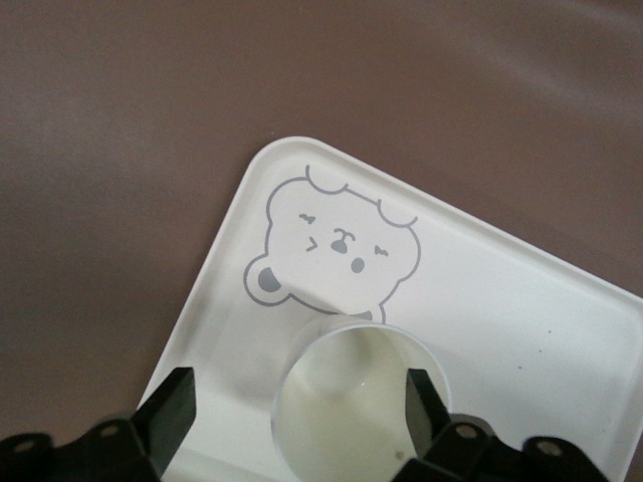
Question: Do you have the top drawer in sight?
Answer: nope

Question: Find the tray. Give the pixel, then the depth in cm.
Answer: 502,331, 25.7 centimeters

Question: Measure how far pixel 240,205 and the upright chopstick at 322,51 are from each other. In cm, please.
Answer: not in the image

